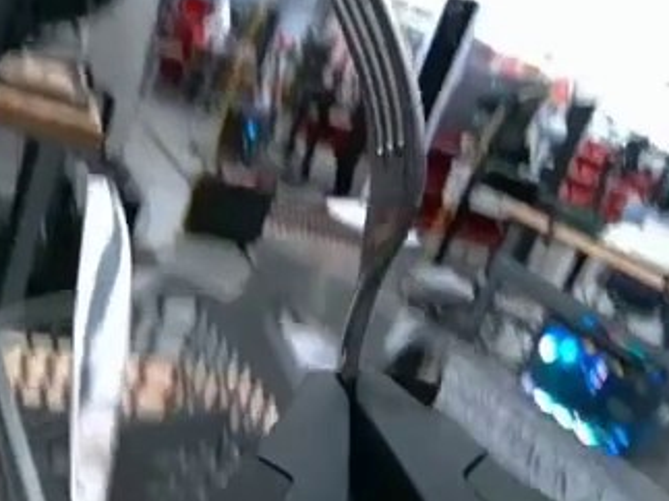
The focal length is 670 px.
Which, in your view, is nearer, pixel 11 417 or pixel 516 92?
pixel 11 417

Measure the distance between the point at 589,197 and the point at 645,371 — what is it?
3.867 feet

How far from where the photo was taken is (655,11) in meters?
4.02

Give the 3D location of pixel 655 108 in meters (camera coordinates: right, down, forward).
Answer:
(1.785, -0.785, 3.989)

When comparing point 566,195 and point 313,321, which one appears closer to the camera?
point 313,321

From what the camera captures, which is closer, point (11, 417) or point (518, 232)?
point (11, 417)

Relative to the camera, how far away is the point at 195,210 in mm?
3582

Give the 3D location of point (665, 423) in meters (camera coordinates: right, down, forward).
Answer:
(1.494, 0.790, 3.132)

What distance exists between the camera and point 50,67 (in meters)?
2.02

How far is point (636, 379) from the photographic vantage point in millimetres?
2851

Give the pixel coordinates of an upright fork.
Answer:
(392, 179)

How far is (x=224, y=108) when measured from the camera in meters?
4.49

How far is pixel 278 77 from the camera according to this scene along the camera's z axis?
447.0 centimetres

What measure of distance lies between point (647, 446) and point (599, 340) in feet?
2.01

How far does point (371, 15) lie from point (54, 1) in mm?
390

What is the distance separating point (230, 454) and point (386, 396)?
0.17 meters

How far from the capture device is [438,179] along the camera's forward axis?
13.388 feet

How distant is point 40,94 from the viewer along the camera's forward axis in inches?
65.16
